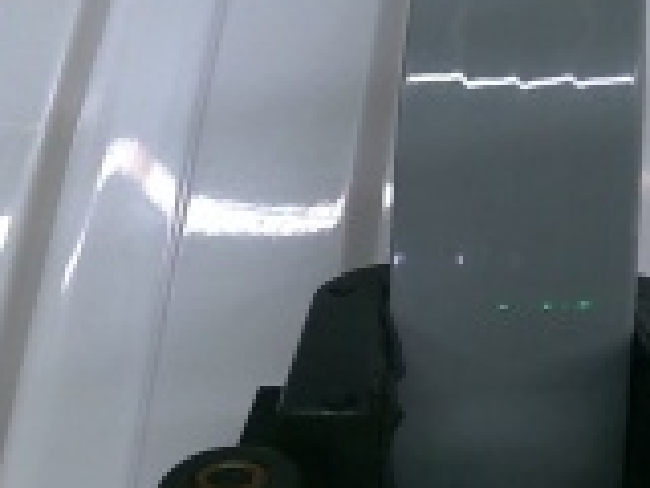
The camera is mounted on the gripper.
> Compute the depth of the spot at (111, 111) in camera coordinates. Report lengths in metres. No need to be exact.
0.17 metres
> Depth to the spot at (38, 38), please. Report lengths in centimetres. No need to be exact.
17 centimetres
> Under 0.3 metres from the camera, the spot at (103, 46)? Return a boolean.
true
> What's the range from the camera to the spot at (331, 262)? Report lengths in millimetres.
157 millimetres
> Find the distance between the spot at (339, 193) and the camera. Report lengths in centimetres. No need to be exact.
16 centimetres
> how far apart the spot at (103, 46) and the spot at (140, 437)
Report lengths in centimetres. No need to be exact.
7 centimetres
